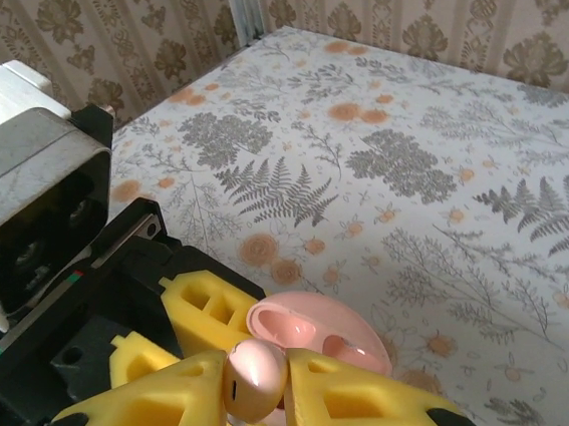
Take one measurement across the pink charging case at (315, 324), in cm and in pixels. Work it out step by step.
Real size ≈ 4.2 cm
Opposite edges: (251, 308), (380, 341)
Size in pixels = sqrt((380 - 251)^2 + (341 - 308)^2) = 133 px
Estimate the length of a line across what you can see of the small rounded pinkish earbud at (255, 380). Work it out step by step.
Real size ≈ 1.7 cm
Opposite edges: (255, 339), (255, 422)
Size in pixels = 422 - 339 = 83 px
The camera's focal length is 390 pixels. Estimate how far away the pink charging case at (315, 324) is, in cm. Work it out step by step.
Depth = focal length * real size / size in pixels = 390 * 4.2 / 133 = 12.3 cm
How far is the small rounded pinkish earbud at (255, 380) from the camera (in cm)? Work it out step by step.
Depth = focal length * real size / size in pixels = 390 * 1.7 / 83 = 8.0 cm
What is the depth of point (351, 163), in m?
0.451
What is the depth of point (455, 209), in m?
0.376
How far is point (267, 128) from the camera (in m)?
0.533
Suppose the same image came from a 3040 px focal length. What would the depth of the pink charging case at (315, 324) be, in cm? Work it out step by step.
Depth = focal length * real size / size in pixels = 3040 * 4.2 / 133 = 96.0 cm
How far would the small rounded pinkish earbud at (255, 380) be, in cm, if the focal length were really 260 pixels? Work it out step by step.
Depth = focal length * real size / size in pixels = 260 * 1.7 / 83 = 5.3 cm
